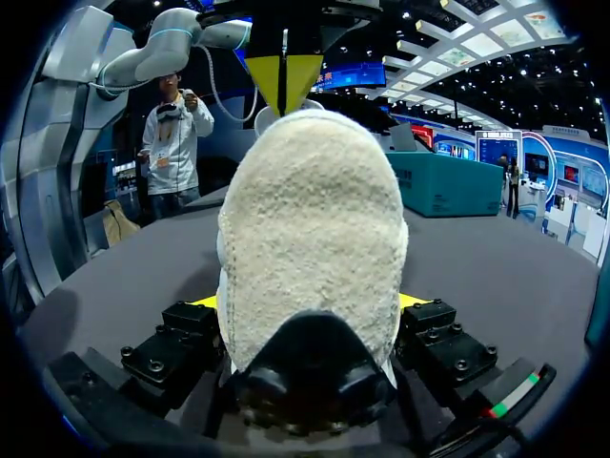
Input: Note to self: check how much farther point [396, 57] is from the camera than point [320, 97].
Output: 1694 mm
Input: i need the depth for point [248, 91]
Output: 2368 mm
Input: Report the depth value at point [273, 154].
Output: 62 mm
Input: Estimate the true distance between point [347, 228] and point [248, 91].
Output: 3073 mm
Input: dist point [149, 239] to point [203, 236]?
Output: 112 mm
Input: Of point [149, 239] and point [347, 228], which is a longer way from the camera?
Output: point [149, 239]
